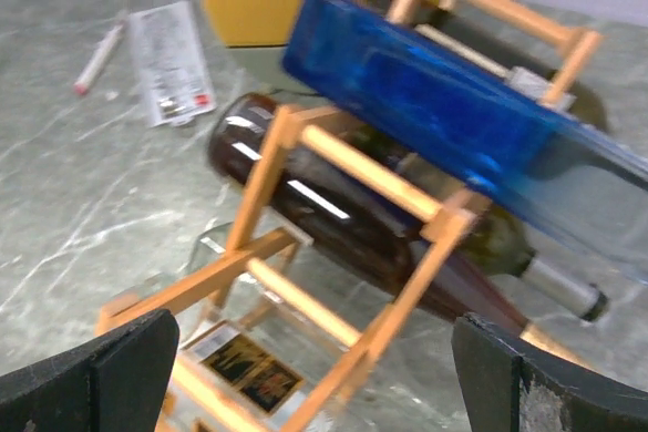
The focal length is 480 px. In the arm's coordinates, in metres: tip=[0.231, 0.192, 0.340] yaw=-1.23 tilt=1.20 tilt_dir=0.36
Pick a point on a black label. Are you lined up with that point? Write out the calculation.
Black label: pixel (244, 371)
Going straight down, the gripper lands at: (335, 372)
Offset right in the picture ≈ -0.059 m
Offset up in the picture ≈ 0.003 m
Picture right, in the arm's axes = (cos(yaw), sin(yaw)) = (cos(-1.23), sin(-1.23)) = (0.334, -0.942)
Picture up, in the arm's axes = (-sin(yaw), cos(yaw)) = (0.942, 0.334)
Move = offset right × picture right + offset up × picture up = -0.059 × (0.334, -0.942) + 0.003 × (0.942, 0.334) = (-0.017, 0.057) m
Goal = tip + move = (0.231, 0.192) + (-0.017, 0.057) = (0.214, 0.249) m
Length of the move = √((-0.017)² + 0.057²) = 0.059 m
Lined up (within 0.02 m)? 0.059 ≥ 0.02, so no
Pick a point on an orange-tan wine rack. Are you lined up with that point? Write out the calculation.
Orange-tan wine rack: pixel (259, 197)
Going straight down, the gripper lands at: (335, 372)
Offset right in the picture ≈ -0.049 m
Offset up in the picture ≈ 0.113 m
Picture right, in the arm's axes = (cos(yaw), sin(yaw)) = (cos(-1.23), sin(-1.23)) = (0.334, -0.942)
Picture up, in the arm's axes = (-sin(yaw), cos(yaw)) = (0.942, 0.334)
Move = offset right × picture right + offset up × picture up = -0.049 × (0.334, -0.942) + 0.113 × (0.942, 0.334) = (0.090, 0.084) m
Goal = tip + move = (0.231, 0.192) + (0.090, 0.084) = (0.321, 0.276) m
Length of the move = √(0.090² + 0.084²) = 0.123 m
Lined up (within 0.02 m)? 0.123 ≥ 0.02, so no
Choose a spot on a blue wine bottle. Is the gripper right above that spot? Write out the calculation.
Blue wine bottle: pixel (474, 140)
Going straight down, the gripper lands at: (335, 372)
Offset right in the picture ≈ 0.085 m
Offset up in the picture ≈ 0.129 m
Picture right, in the arm's axes = (cos(yaw), sin(yaw)) = (cos(-1.23), sin(-1.23)) = (0.334, -0.942)
Picture up, in the arm's axes = (-sin(yaw), cos(yaw)) = (0.942, 0.334)
Move = offset right × picture right + offset up × picture up = 0.085 × (0.334, -0.942) + 0.129 × (0.942, 0.334) = (0.150, -0.037) m
Goal = tip + move = (0.231, 0.192) + (0.150, -0.037) = (0.381, 0.155) m
Length of the move = √(0.150² + (-0.037)²) = 0.154 m
Lined up (within 0.02 m)? 0.154 ≥ 0.02, so no
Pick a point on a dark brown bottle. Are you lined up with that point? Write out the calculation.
Dark brown bottle: pixel (352, 228)
Going straight down, the gripper lands at: (335, 372)
Offset right in the picture ≈ 0.011 m
Offset up in the picture ≈ 0.101 m
Picture right, in the arm's axes = (cos(yaw), sin(yaw)) = (cos(-1.23), sin(-1.23)) = (0.334, -0.942)
Picture up, in the arm's axes = (-sin(yaw), cos(yaw)) = (0.942, 0.334)
Move = offset right × picture right + offset up × picture up = 0.011 × (0.334, -0.942) + 0.101 × (0.942, 0.334) = (0.099, 0.023) m
Goal = tip + move = (0.231, 0.192) + (0.099, 0.023) = (0.330, 0.215) m
Length of the move = √(0.099² + 0.023²) = 0.102 m
Lined up (within 0.02 m)? 0.102 ≥ 0.02, so no
